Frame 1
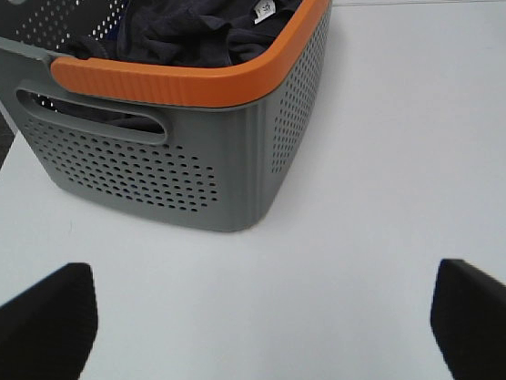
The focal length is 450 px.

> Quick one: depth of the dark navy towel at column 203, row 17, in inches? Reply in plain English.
Measured from the camera, the dark navy towel at column 203, row 17 is 19.0 inches away.
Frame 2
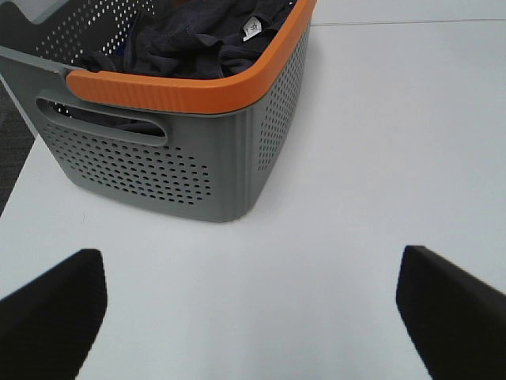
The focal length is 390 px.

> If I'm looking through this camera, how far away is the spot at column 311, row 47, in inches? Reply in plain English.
Measured from the camera, the spot at column 311, row 47 is 25.9 inches away.
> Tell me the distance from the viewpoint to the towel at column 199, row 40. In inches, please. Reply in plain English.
Along the camera's viewing axis, the towel at column 199, row 40 is 19.1 inches out.
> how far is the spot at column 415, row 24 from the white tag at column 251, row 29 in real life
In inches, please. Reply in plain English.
The segment joining the white tag at column 251, row 29 and the spot at column 415, row 24 has a length of 14.3 inches.
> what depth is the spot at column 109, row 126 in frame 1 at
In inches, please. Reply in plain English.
The photo places the spot at column 109, row 126 in frame 1 at a depth of 13.5 inches.
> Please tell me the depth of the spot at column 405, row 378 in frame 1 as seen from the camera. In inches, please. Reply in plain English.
The distance from the camera to the spot at column 405, row 378 in frame 1 is 13.6 inches.
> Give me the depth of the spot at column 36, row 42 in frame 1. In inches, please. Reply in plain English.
Along the camera's viewing axis, the spot at column 36, row 42 in frame 1 is 16.9 inches out.
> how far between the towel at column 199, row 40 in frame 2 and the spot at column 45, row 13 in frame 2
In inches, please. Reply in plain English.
The segment joining the towel at column 199, row 40 in frame 2 and the spot at column 45, row 13 in frame 2 has a length of 6.6 inches.
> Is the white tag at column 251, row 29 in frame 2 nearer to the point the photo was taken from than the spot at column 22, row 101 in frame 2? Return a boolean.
False
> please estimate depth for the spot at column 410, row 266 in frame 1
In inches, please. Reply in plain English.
The photo places the spot at column 410, row 266 in frame 1 at a depth of 15.9 inches.
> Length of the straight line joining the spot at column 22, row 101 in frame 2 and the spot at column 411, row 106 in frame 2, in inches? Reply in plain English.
The spot at column 22, row 101 in frame 2 and the spot at column 411, row 106 in frame 2 are 18.7 inches apart.
